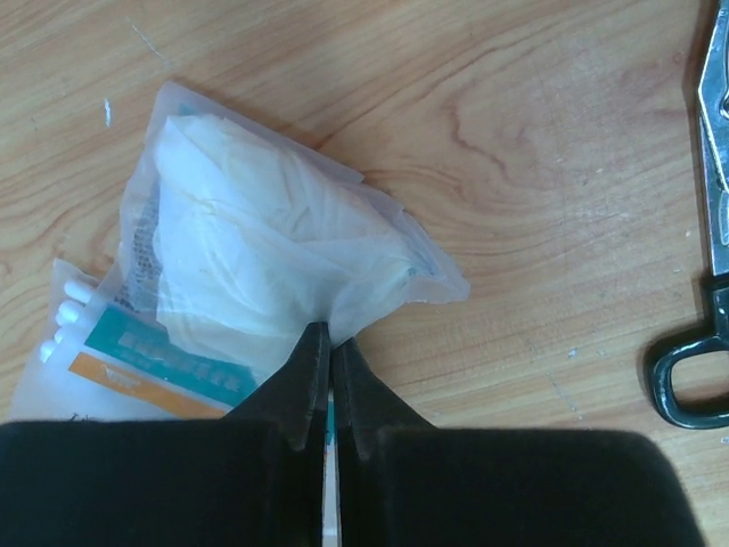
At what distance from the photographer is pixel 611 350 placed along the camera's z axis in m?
0.147

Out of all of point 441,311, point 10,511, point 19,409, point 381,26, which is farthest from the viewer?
point 19,409

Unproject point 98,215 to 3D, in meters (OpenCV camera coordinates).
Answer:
(-0.081, -0.018, 0.144)

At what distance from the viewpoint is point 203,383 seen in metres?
0.160

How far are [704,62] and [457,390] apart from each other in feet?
0.345

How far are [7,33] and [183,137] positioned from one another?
57 millimetres

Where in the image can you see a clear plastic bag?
[264,239]

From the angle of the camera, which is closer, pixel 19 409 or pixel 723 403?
pixel 723 403

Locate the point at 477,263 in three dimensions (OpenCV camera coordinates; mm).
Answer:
(31, -3, 140)

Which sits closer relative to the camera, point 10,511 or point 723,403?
point 10,511

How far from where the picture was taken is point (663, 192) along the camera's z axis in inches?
5.06

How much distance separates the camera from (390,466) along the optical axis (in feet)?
0.106

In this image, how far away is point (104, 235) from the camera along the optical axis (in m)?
0.147

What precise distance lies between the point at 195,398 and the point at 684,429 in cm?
15.5

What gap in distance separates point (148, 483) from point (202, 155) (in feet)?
0.365

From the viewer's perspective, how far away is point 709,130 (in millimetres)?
119

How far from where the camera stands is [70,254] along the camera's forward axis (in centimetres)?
15.0

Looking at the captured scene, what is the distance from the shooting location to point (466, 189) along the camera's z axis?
0.132 meters
